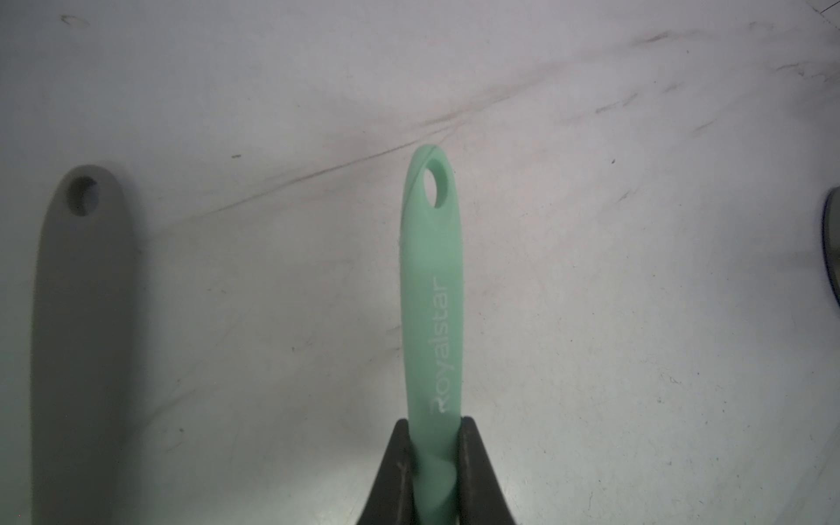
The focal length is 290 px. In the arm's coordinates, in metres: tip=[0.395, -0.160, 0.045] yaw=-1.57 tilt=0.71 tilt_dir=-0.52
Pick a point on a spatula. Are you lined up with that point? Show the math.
Spatula: pixel (431, 295)
Going straight down, the gripper lands at: (405, 402)
Error right in the picture ≈ -0.011 m (measured in the arm's xy plane; from this camera angle, the point appears right of the landing spot)
Error up in the picture ≈ 0.040 m
Picture right, in the arm's axes = (cos(yaw), sin(yaw)) = (cos(-1.57), sin(-1.57)) = (0.001, -1.000)
Picture up, in the arm's axes = (-sin(yaw), cos(yaw)) = (1.000, 0.001)
Move = error right × picture right + error up × picture up = -0.011 × (0.001, -1.000) + 0.040 × (1.000, 0.001) = (0.040, 0.011) m
New position = tip + move = (0.395, -0.160) + (0.040, 0.011) = (0.435, -0.149) m
Distance to move = √(0.040² + 0.011²) = 0.041 m
Lined up (within 0.02 m)? 0.041 ≥ 0.02, so no
